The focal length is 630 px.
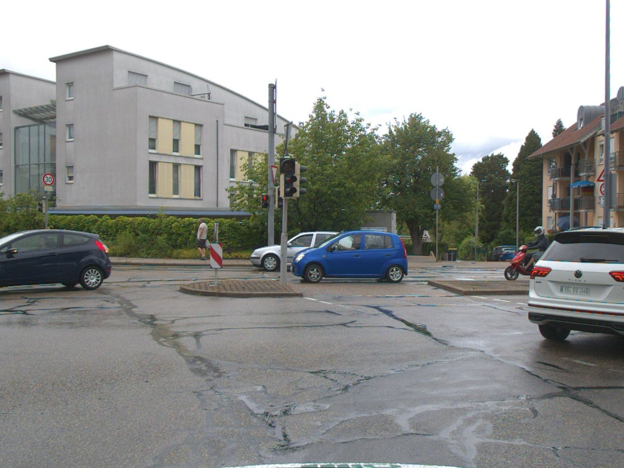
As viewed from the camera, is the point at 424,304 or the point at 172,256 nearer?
the point at 424,304

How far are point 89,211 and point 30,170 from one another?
31.2 ft

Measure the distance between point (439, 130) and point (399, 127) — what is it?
3404 millimetres

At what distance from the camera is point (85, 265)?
15.5 m

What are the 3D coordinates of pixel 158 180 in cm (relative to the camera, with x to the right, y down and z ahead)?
(-1014, -335, 4168)

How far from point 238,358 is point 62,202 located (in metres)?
40.9

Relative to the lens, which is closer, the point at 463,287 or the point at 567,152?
the point at 463,287

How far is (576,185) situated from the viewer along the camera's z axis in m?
56.6

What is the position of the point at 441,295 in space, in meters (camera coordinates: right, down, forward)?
(3.10, 1.40, 15.03)

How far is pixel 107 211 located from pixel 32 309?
28.7 metres

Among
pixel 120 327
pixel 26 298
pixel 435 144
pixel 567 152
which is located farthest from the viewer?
pixel 567 152

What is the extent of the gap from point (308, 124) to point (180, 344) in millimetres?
20634

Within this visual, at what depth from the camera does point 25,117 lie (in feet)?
161

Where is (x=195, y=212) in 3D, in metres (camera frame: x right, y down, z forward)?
(-6.59, -1.17, 35.89)

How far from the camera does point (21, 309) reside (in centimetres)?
1265

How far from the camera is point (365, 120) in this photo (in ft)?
94.8

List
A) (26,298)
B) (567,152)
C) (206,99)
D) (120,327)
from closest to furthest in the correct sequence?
(120,327) < (26,298) < (206,99) < (567,152)

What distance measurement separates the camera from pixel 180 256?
29.5 metres

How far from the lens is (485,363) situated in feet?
25.3

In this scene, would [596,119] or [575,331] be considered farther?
[596,119]

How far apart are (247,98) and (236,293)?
129ft

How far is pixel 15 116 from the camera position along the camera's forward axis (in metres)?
48.9

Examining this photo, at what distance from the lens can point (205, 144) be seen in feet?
147
